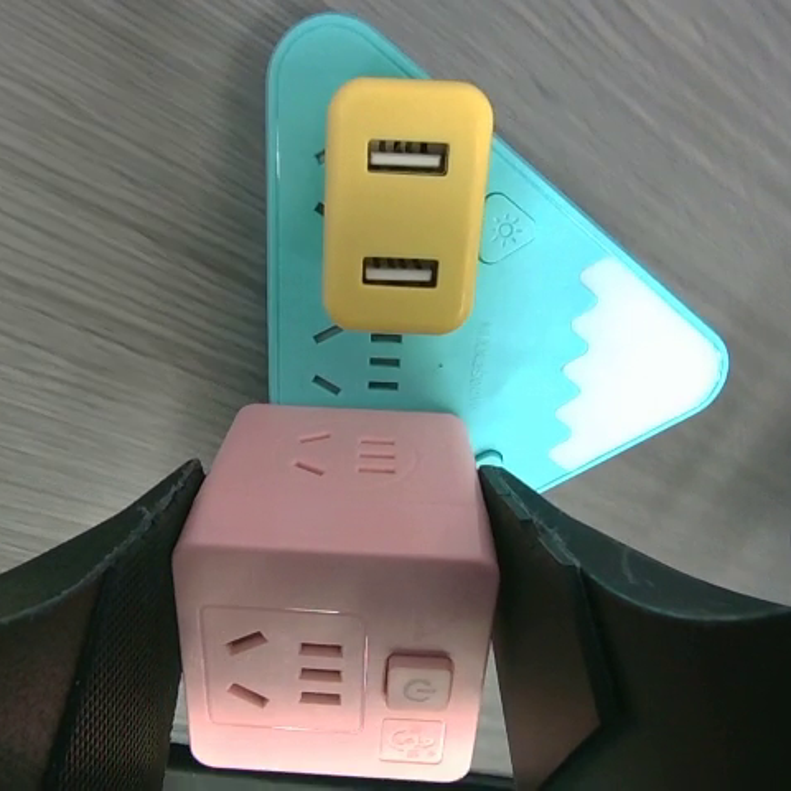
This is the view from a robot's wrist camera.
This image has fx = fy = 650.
Getting the yellow USB charger to the teal triangular block near (x=605, y=363) means moving it which way on screen, right or left? Format: JSON
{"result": "right"}

On the image's horizontal axis, does the teal triangular block near (x=605, y=363) fall left or right of the pink cube adapter? Format: JSON
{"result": "right"}

Image-space vertical direction needed to move the yellow USB charger onto the teal triangular block near (x=605, y=363): up or down? Format: JSON
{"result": "down"}

